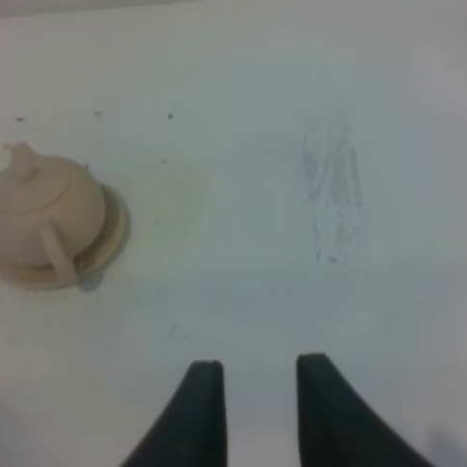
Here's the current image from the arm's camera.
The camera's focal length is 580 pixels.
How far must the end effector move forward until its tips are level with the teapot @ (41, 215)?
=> 0.280 m
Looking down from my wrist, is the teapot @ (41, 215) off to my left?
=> yep
